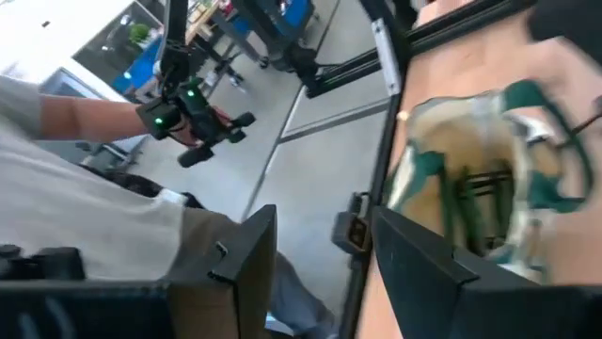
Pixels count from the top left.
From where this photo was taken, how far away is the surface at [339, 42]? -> 3.15 m
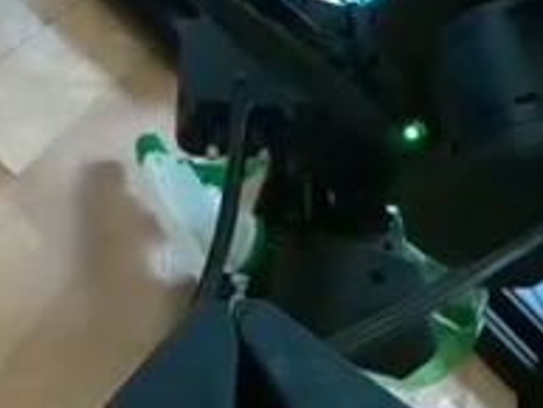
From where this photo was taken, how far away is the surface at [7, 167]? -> 0.39 m
